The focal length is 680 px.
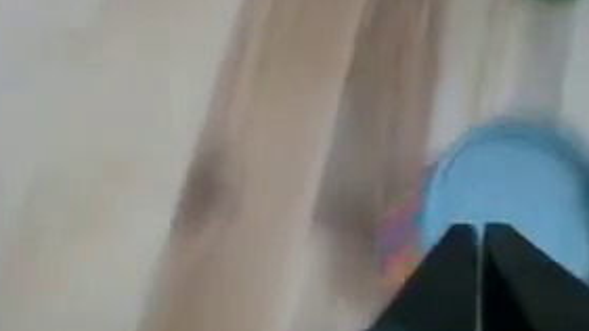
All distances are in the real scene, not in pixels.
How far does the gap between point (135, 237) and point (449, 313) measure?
6.38 inches

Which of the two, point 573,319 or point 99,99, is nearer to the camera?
point 573,319

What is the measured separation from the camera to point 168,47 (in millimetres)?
235

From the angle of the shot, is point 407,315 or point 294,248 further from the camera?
point 294,248

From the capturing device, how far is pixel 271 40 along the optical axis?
0.793 ft

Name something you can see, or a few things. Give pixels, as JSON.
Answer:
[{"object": "blue-labelled can", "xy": [520, 204]}]

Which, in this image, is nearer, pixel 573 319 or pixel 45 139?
pixel 573 319

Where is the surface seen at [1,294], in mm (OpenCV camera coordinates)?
(-82, 37, 212)

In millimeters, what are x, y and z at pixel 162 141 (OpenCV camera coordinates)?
(-41, -8, 228)

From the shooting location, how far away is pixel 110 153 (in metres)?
0.23

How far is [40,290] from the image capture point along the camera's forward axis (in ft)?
0.70

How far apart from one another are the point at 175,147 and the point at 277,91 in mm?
39

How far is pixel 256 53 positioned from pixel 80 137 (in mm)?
62

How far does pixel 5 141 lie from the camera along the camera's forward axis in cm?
22.1

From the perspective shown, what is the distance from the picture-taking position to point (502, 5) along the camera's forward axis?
26.1 cm

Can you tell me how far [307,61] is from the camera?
24.2cm

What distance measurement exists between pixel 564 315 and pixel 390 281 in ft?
0.53

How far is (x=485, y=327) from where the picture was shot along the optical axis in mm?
87
